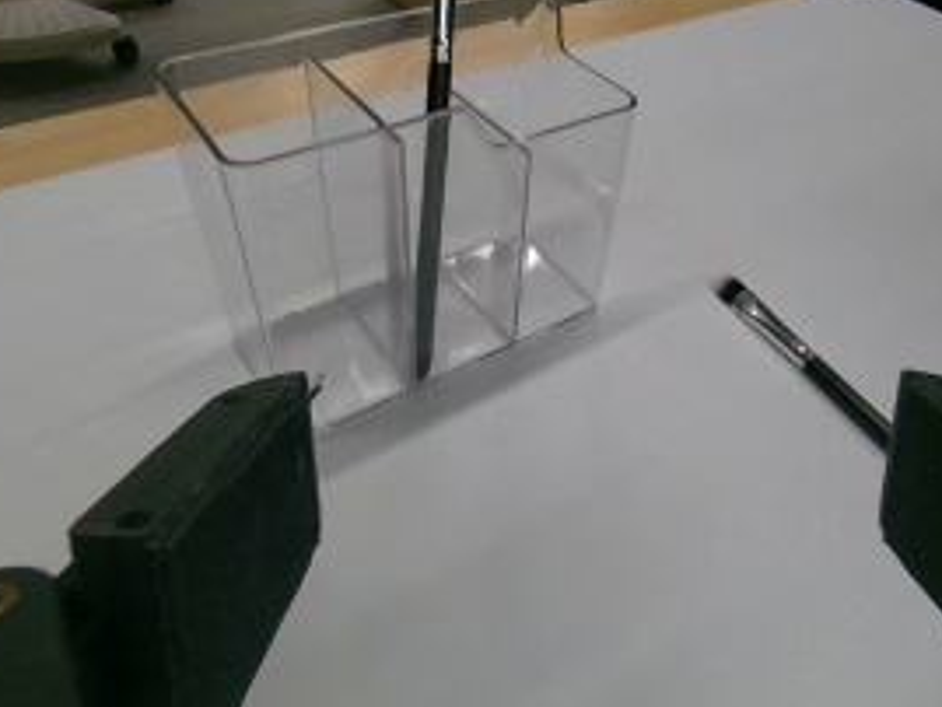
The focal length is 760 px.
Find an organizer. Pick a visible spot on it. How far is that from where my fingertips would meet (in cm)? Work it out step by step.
Where the fingertips would meet: pixel (587, 421), depth: about 11.4 cm
Organizer: pixel (313, 124), depth: about 23.3 cm
Ahead = object depth - fingertip depth = 23.3 - 11.4 = 11.9 cm
Right of the fingertips: about -7.4 cm
Down from the fingertips: about -8.4 cm
Distance = sqrt(ahead^2 + right^2 + down^2) = sqrt(11.9^2 + (-7.4)^2 + (-8.4)^2) = 16.3 cm
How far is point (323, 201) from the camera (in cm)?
19.1
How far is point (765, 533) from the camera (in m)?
0.232
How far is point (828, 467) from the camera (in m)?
0.251
